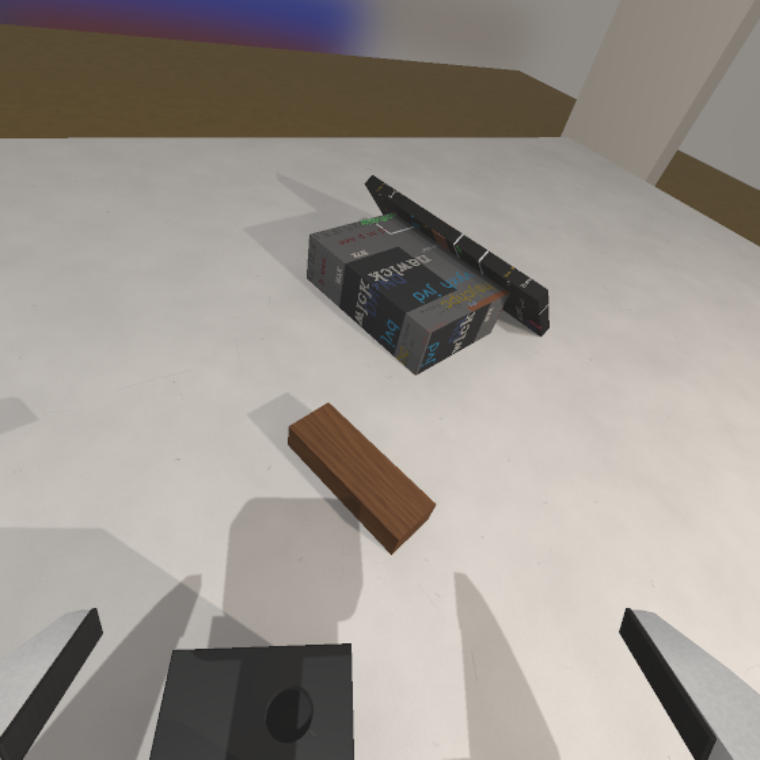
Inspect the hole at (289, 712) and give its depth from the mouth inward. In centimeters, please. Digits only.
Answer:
0.8
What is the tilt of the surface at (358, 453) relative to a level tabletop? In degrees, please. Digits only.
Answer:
0
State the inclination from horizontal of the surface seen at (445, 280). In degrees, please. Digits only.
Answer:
0
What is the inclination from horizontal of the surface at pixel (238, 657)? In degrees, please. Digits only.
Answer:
0
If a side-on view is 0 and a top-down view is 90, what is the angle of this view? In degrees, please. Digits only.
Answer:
46
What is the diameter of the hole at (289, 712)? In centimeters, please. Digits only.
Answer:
1.2
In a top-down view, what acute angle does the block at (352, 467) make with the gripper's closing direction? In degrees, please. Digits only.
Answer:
45
